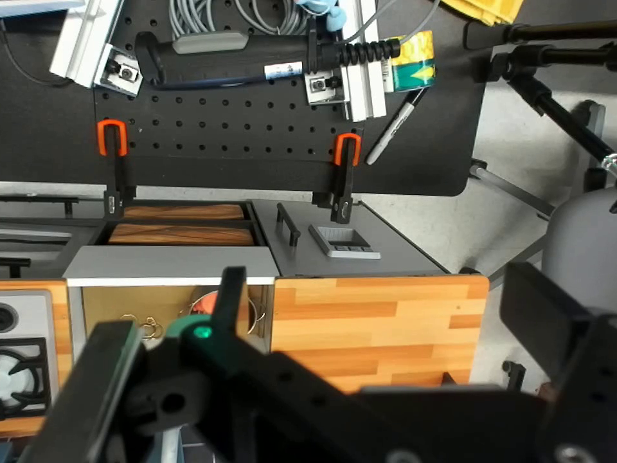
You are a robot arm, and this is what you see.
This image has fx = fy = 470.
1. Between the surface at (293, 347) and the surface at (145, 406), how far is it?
~738 mm
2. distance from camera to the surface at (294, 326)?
~807 mm
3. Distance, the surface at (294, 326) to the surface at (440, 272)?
~280 mm
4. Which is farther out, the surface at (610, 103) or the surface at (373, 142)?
the surface at (610, 103)
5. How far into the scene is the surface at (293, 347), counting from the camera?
~820 mm
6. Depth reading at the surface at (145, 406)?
~100 mm
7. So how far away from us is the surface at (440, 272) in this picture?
~853 mm
